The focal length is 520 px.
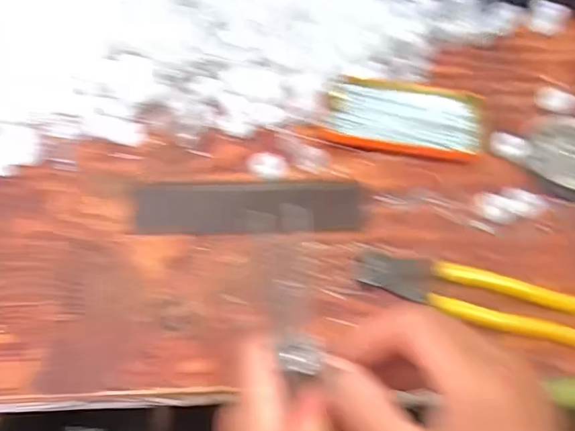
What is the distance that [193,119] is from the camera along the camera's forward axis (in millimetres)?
484

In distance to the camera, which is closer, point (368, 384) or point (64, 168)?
point (368, 384)

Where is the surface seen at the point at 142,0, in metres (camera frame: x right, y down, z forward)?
(-0.152, -0.225, 0.532)

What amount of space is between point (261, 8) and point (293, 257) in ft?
0.88

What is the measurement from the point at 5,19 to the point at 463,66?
0.47 m

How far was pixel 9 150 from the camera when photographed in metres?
0.45

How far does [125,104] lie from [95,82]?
0.123ft

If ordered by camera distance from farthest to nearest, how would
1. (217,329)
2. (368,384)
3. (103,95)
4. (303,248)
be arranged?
(103,95)
(303,248)
(217,329)
(368,384)

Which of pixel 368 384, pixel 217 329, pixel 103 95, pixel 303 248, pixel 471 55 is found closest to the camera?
pixel 368 384

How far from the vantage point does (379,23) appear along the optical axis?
1.736 ft

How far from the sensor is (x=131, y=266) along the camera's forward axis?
40.4cm

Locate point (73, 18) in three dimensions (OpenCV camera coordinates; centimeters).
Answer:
(-21.9, -20.2, 51.7)

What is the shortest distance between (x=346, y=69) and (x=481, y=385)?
36.0cm

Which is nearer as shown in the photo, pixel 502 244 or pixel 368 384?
pixel 368 384

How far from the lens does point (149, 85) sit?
49.2cm

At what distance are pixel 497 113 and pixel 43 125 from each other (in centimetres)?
43.0

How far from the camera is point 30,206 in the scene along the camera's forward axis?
1.407ft

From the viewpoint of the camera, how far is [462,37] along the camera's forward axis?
0.56 m

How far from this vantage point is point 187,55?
19.71 inches

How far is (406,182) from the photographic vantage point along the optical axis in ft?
1.48

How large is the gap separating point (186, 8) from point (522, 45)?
0.36 m

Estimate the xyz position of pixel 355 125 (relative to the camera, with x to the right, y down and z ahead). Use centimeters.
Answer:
(6.3, -8.4, 48.3)
